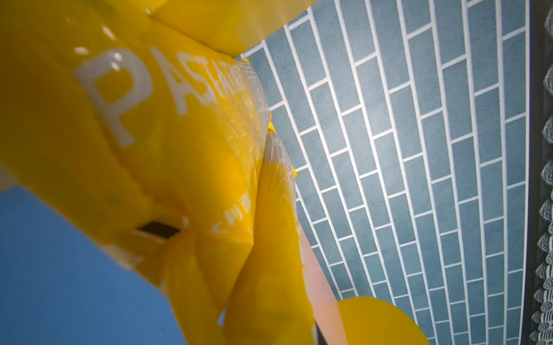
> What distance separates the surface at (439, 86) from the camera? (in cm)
35.4 cm
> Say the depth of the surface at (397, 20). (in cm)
33.0 cm
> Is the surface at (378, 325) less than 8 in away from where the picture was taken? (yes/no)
no
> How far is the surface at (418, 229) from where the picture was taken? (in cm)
43.8 cm
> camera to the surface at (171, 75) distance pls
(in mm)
53 mm
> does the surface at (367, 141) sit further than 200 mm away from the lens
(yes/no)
yes
